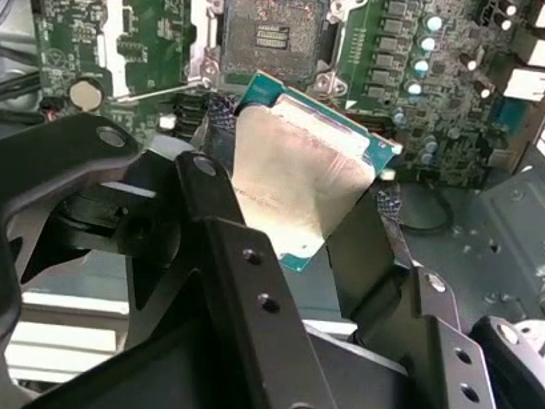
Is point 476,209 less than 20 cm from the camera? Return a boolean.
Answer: False
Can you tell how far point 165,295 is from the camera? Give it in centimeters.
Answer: About 9.5 cm.
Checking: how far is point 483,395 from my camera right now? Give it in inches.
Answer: About 3.3 in.
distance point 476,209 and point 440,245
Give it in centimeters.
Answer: About 3.2 cm.
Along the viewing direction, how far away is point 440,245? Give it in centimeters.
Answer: About 32.4 cm.
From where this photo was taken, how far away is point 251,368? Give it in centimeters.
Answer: About 6.6 cm.
